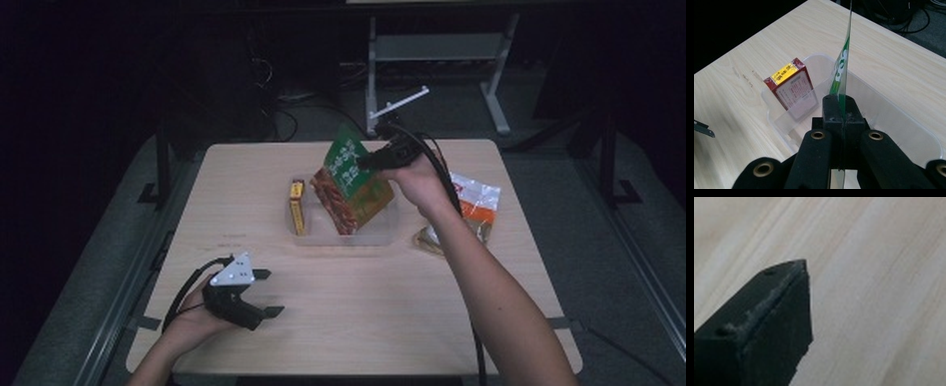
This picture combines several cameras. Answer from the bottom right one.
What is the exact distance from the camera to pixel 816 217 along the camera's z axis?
0.175 metres

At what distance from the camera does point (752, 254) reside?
17.3cm

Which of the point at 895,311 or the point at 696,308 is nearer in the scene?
the point at 895,311

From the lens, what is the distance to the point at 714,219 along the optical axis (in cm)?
18.6

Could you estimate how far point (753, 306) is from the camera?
0.078 metres

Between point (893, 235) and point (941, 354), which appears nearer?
point (941, 354)

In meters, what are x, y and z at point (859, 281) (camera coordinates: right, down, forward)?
(0.016, -0.004, 0.156)

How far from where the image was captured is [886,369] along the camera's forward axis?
13.9 centimetres

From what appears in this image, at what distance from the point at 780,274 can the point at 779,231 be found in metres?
0.089

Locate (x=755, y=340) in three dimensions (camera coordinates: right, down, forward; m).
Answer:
(-0.010, 0.008, 0.073)

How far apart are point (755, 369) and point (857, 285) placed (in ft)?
0.288

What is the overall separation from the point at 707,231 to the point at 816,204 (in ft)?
0.158

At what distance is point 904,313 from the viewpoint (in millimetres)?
146

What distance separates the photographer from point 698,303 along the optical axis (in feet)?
0.554

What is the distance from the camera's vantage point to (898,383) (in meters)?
0.136

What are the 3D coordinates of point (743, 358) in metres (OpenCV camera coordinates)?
(-0.012, 0.011, 0.070)

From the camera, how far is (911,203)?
166mm

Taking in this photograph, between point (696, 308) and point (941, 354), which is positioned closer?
point (941, 354)

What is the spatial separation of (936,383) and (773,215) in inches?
3.98

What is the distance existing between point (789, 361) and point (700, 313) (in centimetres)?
8.9

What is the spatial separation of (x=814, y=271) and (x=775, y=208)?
0.038 meters
